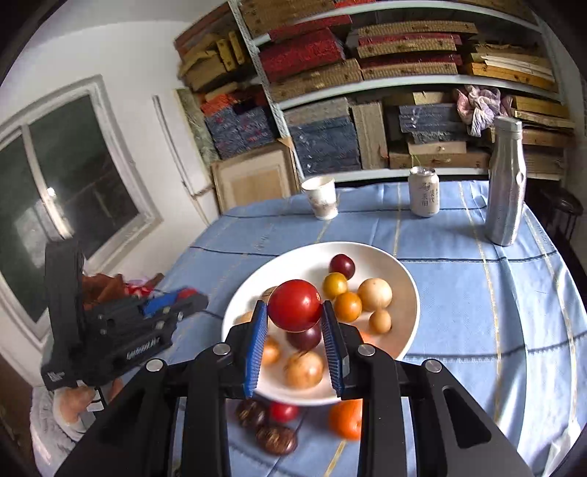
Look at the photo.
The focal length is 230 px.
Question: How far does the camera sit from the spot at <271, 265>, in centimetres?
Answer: Somewhere near 37.2 centimetres.

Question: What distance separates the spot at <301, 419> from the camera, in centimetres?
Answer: It's about 19.2 centimetres away.

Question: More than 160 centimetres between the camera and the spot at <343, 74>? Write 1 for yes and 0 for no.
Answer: 0

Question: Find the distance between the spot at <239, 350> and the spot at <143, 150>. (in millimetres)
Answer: Best guess: 1538 millimetres.

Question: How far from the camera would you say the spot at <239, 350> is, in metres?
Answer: Depth: 0.076 metres.

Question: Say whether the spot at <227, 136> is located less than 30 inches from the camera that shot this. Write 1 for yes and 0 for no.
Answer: 0

